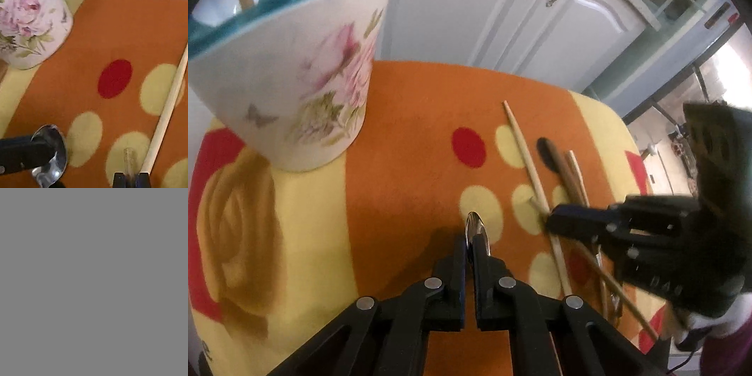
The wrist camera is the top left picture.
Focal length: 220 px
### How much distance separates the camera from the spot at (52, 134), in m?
around 0.155 m

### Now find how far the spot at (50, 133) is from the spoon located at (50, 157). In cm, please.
around 1.7 cm

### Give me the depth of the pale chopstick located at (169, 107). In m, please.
around 0.136 m

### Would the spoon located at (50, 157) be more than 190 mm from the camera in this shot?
no

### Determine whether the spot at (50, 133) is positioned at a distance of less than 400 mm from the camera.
yes

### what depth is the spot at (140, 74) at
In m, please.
around 0.163 m

